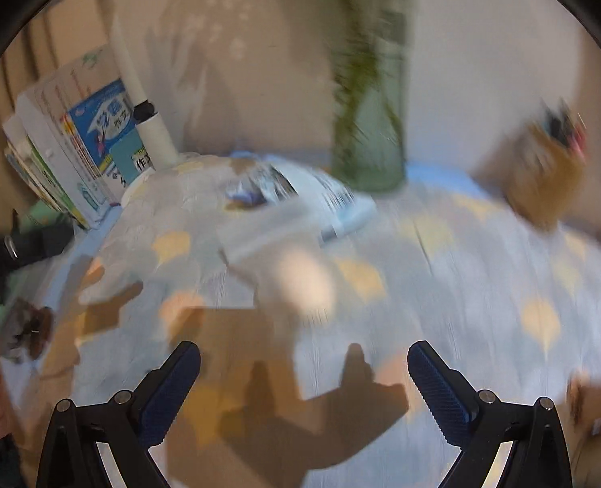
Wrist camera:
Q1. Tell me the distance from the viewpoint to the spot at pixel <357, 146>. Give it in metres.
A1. The spot at pixel <357, 146> lies at roughly 0.263 m from the camera.

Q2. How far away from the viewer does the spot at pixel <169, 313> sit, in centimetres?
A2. The range from the camera to the spot at pixel <169, 313> is 19.6 cm.

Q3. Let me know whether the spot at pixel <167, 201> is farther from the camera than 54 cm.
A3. no

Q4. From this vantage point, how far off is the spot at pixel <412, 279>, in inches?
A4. The camera is separated from the spot at pixel <412, 279> by 7.4 in.

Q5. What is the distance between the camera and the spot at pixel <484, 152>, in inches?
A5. The camera sees the spot at pixel <484, 152> at a depth of 10.0 in.

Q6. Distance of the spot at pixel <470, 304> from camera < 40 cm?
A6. yes

